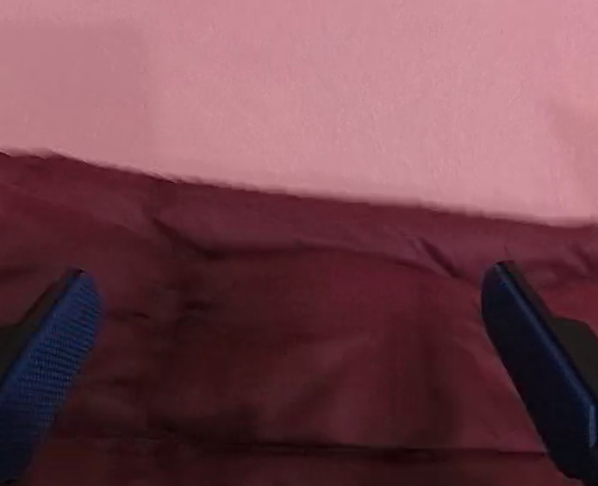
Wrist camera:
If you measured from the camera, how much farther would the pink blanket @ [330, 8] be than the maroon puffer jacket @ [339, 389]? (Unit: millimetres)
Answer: 93 mm
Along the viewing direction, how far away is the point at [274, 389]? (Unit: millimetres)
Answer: 157 mm
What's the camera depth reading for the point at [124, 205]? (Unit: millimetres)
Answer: 181 mm
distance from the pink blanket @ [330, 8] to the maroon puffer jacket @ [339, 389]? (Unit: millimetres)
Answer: 188 mm
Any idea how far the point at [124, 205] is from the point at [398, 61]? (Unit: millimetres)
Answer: 147 mm
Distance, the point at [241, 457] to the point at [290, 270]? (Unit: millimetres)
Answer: 66 mm
